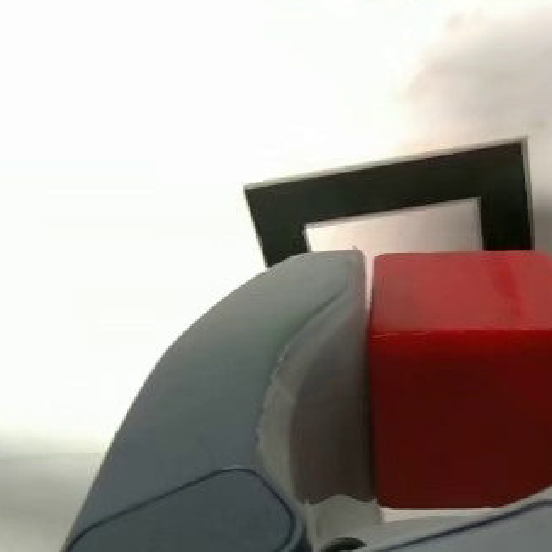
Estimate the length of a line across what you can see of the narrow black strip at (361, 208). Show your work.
Actual size: about 9.6 cm
Edges: (254, 218), (528, 194)
Size in pixels = sqrt((528 - 254)^2 + (218 - 194)^2) = 275 px
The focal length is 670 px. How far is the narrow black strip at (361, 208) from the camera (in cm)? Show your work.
Distance = focal length * actual size / size in pixels = 670 * 9.6 / 275 = 23.4 cm
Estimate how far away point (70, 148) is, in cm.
23.0
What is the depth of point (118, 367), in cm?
27.6
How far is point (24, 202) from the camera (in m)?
0.24
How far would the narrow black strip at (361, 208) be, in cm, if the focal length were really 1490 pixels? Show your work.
Distance = focal length * actual size / size in pixels = 1490 * 9.6 / 275 = 52.0 cm
